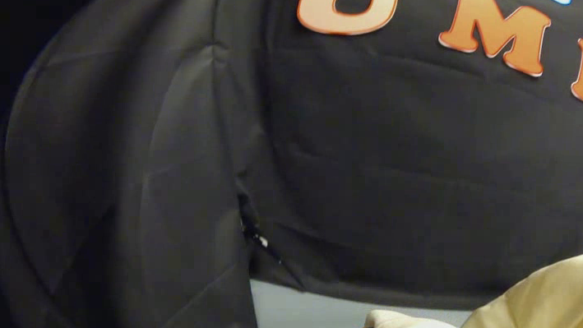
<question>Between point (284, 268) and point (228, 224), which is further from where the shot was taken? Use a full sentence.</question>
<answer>Depth comparison of point (228, 224) and point (284, 268): the farther is point (284, 268).</answer>
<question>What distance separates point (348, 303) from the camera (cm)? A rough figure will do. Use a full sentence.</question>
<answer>By my estimate, point (348, 303) is 87 cm from the camera.</answer>
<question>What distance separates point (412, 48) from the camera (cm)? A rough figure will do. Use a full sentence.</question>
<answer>By my estimate, point (412, 48) is 64 cm from the camera.</answer>
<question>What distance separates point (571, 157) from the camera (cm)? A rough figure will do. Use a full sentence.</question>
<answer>The range from the camera to point (571, 157) is 50 cm.</answer>
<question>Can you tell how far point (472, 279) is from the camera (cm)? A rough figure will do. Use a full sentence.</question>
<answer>In this image, the depth of point (472, 279) is roughly 76 cm.</answer>
